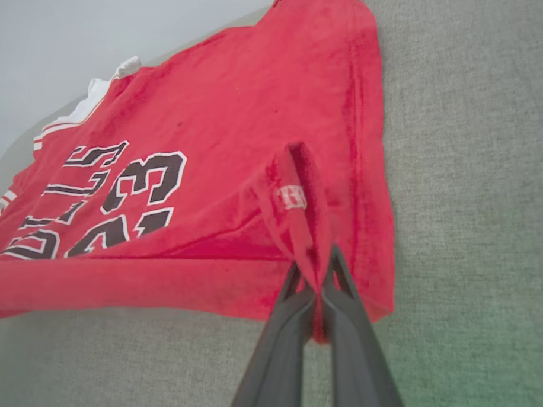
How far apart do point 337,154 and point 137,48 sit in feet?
1.946

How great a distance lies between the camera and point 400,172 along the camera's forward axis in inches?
5.34

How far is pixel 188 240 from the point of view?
155mm

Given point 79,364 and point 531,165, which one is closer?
point 531,165

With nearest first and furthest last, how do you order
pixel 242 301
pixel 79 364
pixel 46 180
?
pixel 242 301
pixel 79 364
pixel 46 180

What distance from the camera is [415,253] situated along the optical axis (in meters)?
0.118

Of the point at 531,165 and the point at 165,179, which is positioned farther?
the point at 165,179

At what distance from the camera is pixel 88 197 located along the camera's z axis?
252mm

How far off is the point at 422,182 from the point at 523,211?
4.1 cm

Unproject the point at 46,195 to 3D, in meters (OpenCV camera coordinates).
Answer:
(-0.195, -0.007, 0.276)

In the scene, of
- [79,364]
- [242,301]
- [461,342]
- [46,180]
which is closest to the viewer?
[461,342]

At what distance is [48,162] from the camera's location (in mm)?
334

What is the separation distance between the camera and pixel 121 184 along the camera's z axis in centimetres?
23.6

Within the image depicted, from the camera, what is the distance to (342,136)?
0.485 feet

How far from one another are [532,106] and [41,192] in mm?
390

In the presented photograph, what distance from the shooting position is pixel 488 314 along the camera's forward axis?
98mm

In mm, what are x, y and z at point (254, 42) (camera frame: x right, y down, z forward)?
(-14, -131, 239)

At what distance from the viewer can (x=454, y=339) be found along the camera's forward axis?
0.101 metres

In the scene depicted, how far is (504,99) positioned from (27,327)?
0.357 metres

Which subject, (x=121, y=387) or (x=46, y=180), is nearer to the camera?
(x=121, y=387)

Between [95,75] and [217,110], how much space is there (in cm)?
59.7

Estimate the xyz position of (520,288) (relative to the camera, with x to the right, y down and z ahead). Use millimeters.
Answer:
(92, 32, 95)

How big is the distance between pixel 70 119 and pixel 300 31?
0.313 m
